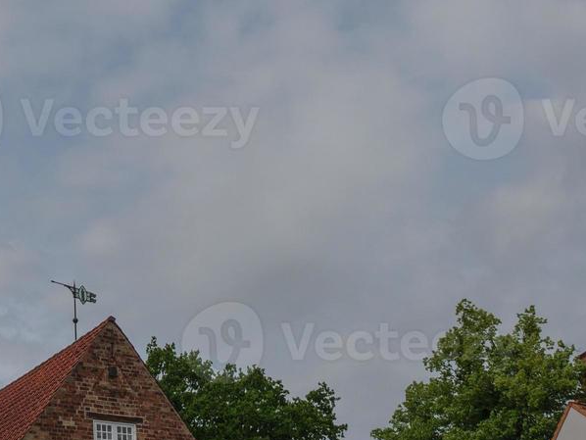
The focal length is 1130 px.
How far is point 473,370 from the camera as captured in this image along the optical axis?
52516 mm

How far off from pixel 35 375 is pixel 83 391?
107 inches

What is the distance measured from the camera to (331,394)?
53378 mm

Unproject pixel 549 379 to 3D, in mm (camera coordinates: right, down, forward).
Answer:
(10946, 6817, 49960)

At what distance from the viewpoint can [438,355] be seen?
53631 millimetres

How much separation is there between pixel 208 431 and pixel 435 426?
36.3 feet

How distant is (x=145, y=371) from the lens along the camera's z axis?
28.5 metres

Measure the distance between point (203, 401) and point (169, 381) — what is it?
2.04 metres

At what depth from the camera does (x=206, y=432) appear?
48796 mm

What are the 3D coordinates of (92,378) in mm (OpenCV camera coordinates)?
(-4822, 3810, 27101)

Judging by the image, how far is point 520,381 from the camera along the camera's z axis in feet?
165

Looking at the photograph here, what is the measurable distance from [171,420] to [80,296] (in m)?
5.55

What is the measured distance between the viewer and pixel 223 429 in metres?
48.7

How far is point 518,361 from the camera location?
5123cm

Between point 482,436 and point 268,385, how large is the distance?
9491mm

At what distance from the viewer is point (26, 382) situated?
1144 inches

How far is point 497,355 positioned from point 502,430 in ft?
12.5

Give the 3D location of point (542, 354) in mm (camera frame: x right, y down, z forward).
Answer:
(10943, 5880, 51220)
